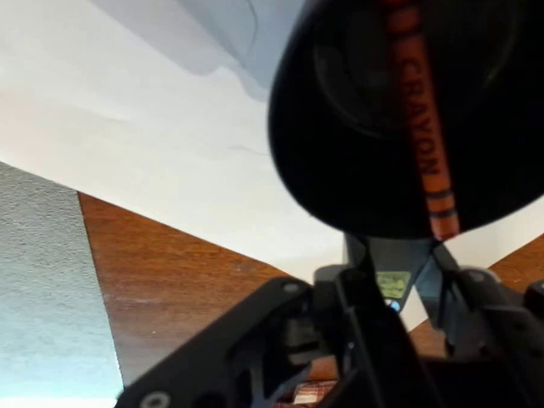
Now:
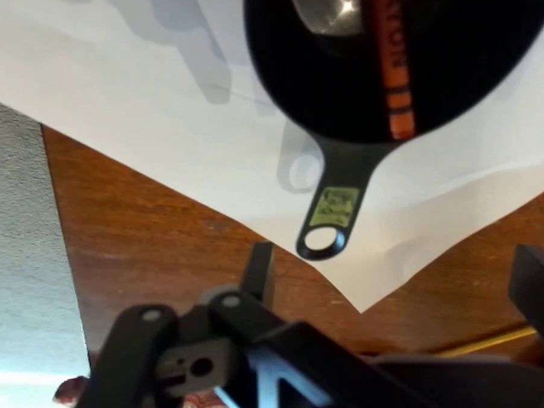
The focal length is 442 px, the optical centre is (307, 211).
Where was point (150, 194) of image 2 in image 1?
[179, 243]
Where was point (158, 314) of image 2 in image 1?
on the gripper
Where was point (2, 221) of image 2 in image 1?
[32, 253]
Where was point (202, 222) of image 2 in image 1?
[229, 265]
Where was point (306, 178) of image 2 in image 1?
hidden
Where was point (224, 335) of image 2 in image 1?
on the gripper
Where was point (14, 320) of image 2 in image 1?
[46, 347]
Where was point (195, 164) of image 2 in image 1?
[220, 214]
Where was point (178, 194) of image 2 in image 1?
[206, 241]
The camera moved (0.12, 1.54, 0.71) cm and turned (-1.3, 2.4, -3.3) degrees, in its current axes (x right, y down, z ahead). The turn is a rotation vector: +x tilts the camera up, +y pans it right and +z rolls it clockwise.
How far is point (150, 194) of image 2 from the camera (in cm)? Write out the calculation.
Match in image 1: (179, 243)
Lens distortion: small
Without the rotation = (179, 243) rotated by (1.3, -2.4, 3.3) degrees = (157, 225)
Disparity in y = 225 - 194 = 31 px
Pixels from centre = 225 - 211 = 14 px
Depth = (focal length * move down - pixels from centre * move ahead) / disparity = (442 * 1.54 - 14 * 0.71) / 31 = (680.68 - 9.94) / 31 = 670.74 / 31 = 21.6 cm
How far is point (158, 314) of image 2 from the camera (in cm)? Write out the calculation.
Match in image 1: it moves with the camera, so can't triangulate
Depth: about 10.7 cm
